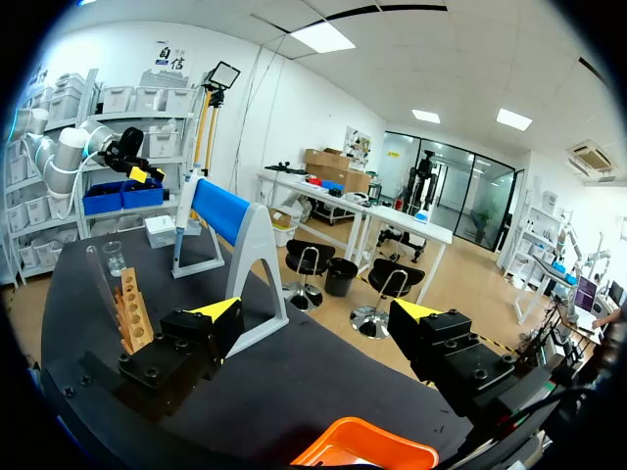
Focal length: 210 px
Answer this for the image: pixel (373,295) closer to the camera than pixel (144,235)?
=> No.
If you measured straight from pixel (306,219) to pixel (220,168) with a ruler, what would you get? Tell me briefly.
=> The distance is about 1.55 meters.
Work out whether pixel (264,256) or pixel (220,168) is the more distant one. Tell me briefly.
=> I think pixel (220,168).
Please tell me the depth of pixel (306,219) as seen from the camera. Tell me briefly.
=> Looks like 3.33 meters.
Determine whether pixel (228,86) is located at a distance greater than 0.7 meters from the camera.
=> Yes.
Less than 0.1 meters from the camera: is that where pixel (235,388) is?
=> No.
